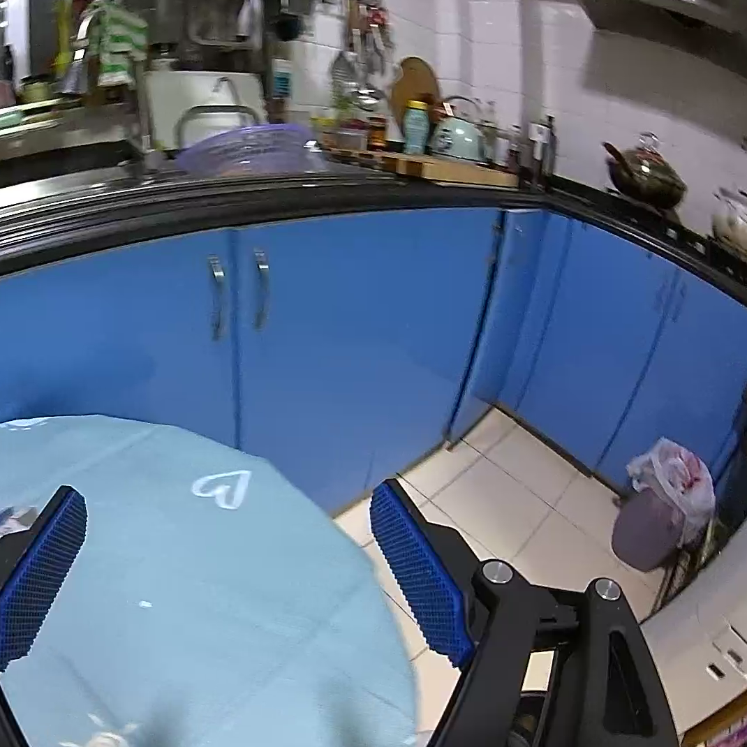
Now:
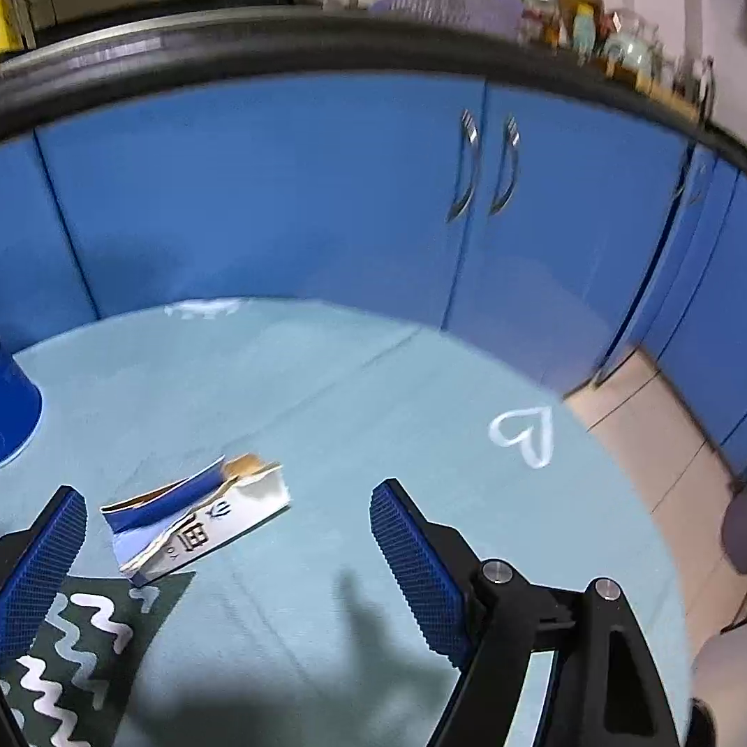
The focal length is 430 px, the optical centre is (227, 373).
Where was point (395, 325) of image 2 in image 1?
[145, 426]
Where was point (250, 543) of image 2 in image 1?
hidden
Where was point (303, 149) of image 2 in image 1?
[83, 308]
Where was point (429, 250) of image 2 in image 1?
[204, 366]
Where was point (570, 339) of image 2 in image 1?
[395, 413]
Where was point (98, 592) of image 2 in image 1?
out of view
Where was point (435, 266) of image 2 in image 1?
[212, 376]
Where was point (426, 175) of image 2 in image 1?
[186, 310]
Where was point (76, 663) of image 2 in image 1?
out of view
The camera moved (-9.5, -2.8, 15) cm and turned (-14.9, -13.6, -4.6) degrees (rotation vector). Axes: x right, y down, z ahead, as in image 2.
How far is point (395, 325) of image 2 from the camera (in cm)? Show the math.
Match in image 1: (145, 426)
Lens distortion: too large to triangulate
Depth by eye ≈ 28.0 cm
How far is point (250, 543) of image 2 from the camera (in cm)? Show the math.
Match in image 1: hidden, so can't triangulate
Depth by eye ≈ 18.8 cm
